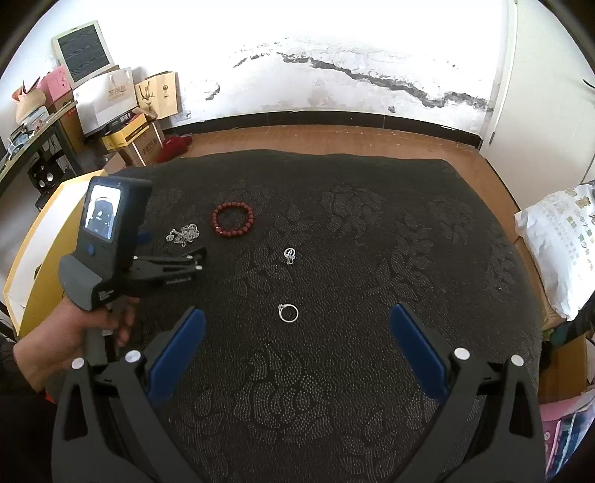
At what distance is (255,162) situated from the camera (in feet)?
1.29

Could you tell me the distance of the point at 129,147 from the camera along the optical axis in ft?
3.41

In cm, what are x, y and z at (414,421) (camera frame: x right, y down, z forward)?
(11.0, 16.9, 14.6)

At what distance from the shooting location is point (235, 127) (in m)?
1.48

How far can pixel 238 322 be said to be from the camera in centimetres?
22.4

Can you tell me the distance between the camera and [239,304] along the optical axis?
0.774ft

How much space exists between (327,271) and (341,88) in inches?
55.00

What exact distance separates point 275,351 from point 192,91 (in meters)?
1.74

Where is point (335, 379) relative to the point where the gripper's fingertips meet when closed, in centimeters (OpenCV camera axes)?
(3.3, 9.1, 5.5)

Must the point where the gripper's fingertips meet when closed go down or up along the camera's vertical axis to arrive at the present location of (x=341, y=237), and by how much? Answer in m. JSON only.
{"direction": "up", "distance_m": 0.044}

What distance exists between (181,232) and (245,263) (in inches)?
4.91

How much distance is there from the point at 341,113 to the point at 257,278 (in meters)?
1.44

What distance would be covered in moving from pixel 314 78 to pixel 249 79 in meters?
0.42

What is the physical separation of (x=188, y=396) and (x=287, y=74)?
155.9 cm

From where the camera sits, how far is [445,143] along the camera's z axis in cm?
126.5

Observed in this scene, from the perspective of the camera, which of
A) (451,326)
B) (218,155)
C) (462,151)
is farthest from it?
(462,151)

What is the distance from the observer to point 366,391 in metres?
0.17

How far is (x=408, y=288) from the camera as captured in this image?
9.17 inches

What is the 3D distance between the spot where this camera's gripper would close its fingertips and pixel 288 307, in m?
0.11

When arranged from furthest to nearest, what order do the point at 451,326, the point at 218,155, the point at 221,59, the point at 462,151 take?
the point at 462,151, the point at 221,59, the point at 218,155, the point at 451,326

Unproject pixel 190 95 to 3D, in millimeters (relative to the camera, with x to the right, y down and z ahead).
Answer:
(-785, -1072, 1256)

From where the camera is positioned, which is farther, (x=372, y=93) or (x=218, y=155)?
(x=372, y=93)

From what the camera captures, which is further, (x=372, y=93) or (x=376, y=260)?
(x=372, y=93)

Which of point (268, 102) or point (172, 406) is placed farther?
point (268, 102)

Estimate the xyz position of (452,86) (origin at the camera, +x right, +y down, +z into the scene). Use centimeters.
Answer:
(101.6, -104.4, 97.1)

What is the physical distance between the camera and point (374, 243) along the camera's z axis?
0.27 meters

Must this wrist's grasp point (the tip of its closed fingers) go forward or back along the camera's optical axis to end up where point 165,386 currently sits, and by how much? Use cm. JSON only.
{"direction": "back", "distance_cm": 7.0}
